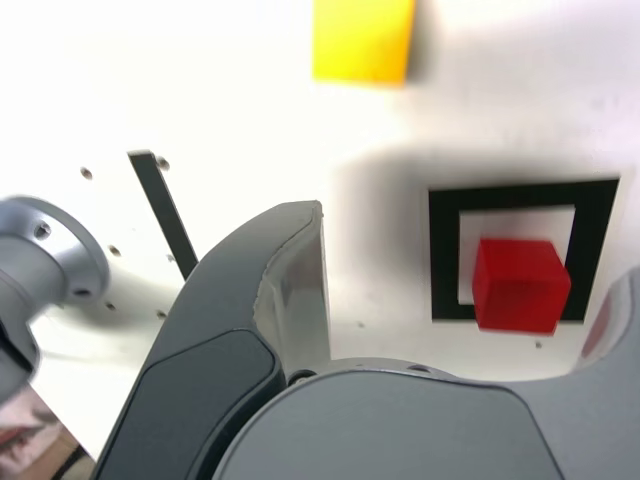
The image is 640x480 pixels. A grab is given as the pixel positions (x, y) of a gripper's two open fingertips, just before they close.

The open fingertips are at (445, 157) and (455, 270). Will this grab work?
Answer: No

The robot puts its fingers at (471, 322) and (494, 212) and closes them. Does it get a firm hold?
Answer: Yes

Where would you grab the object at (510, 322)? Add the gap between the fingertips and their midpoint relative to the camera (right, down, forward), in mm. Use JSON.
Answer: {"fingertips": [[445, 292], [589, 250]], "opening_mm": 83, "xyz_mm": [118, 20, 234]}

